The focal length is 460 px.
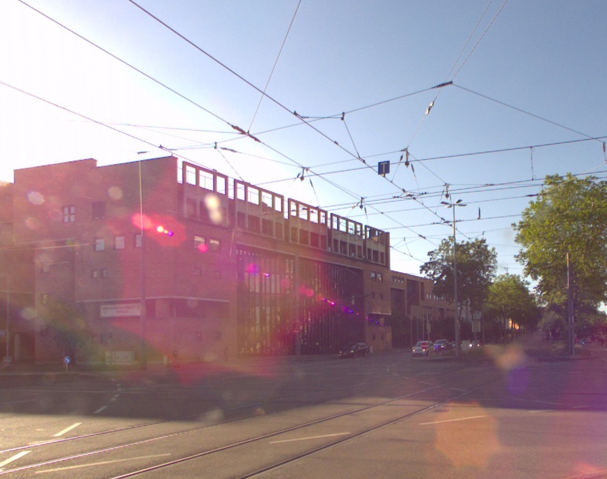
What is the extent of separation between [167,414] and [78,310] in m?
38.0

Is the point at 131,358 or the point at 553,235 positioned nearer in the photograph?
the point at 553,235

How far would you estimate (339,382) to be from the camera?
18.9m

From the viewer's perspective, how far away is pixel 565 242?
39.6 m

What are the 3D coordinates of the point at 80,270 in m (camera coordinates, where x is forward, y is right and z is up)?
(53.54, -22.29, -3.69)

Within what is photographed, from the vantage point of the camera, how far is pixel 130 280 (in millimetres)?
50416

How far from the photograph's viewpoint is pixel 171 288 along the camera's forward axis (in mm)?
48154

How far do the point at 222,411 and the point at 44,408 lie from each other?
5.92 m

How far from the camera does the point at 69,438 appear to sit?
895 cm

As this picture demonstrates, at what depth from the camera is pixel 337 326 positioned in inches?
2382

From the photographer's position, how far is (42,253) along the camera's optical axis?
56.2 m

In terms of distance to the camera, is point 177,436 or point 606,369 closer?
point 177,436

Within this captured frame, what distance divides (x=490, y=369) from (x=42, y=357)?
48.8 m

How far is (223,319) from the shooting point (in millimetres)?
53003

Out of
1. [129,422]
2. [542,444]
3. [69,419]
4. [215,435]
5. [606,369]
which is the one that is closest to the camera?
[542,444]

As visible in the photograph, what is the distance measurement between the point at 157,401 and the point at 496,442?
11.5m

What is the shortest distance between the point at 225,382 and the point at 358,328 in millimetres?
47369

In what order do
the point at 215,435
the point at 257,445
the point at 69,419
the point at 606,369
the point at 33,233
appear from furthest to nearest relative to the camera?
1. the point at 33,233
2. the point at 606,369
3. the point at 69,419
4. the point at 215,435
5. the point at 257,445

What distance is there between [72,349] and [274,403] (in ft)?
159

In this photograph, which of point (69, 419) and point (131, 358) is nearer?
point (69, 419)

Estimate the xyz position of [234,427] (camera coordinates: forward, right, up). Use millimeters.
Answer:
(9226, -1363, -3718)

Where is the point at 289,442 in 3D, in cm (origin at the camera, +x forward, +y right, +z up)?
(734, -24, -327)

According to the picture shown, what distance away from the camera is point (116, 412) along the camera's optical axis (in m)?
12.6
